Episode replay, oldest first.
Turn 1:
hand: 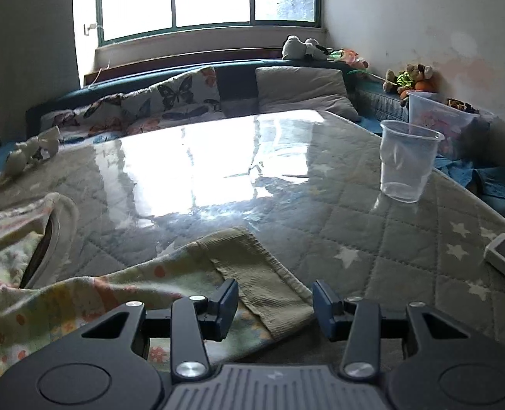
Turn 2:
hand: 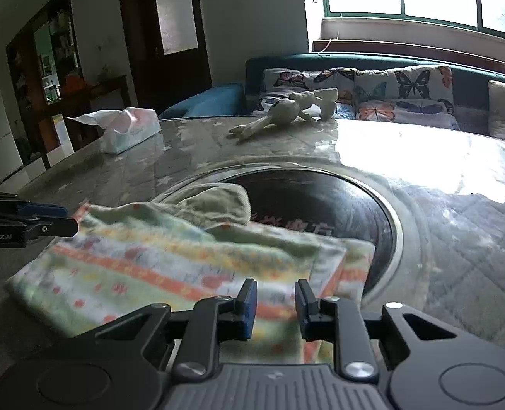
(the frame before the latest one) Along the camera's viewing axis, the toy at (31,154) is 45.3 centimeters out.
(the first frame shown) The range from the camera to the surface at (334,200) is 27.4 centimeters.
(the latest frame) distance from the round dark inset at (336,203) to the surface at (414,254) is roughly 10.1 centimeters
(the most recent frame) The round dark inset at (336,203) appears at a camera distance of 28.4 centimeters.
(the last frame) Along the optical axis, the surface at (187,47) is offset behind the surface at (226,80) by 31.5 centimeters.
